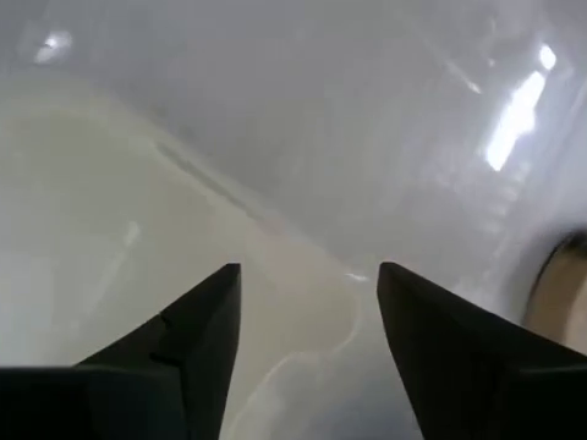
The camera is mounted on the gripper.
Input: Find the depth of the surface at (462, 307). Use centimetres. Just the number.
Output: 7.8
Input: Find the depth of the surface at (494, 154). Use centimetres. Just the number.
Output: 28.4
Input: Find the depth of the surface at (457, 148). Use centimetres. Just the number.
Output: 26.6
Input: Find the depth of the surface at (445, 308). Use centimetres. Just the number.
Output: 7.8
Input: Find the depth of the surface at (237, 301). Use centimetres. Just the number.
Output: 9.7
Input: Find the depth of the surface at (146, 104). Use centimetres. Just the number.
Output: 17.2
